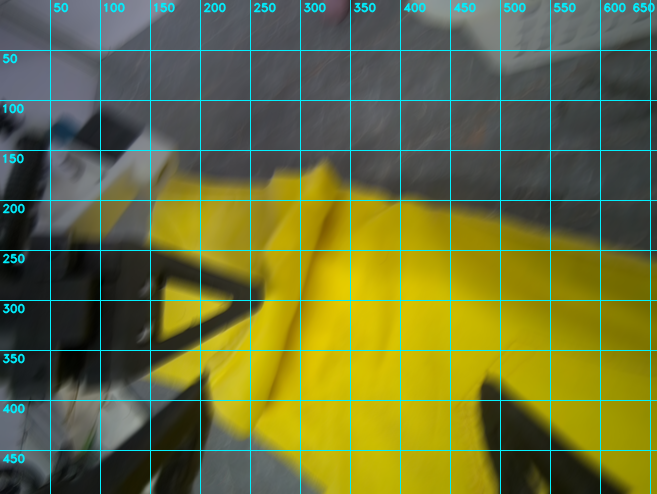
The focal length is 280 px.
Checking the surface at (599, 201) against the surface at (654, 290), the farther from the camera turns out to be the surface at (599, 201).
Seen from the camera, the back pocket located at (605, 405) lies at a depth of 141 mm.
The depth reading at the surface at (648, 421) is 133 mm.
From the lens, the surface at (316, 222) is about 212 mm away.
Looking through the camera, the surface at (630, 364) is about 138 mm away.
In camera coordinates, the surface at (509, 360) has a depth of 163 mm.
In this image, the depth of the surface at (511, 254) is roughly 171 mm.
